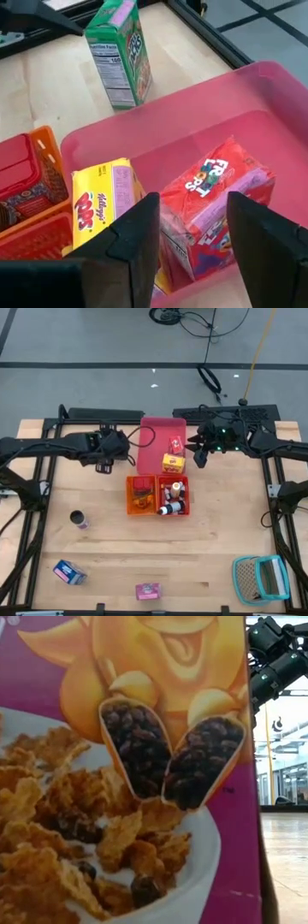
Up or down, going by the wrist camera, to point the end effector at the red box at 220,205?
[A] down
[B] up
A
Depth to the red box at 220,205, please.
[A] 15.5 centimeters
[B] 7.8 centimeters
A
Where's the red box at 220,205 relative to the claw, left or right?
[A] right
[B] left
A
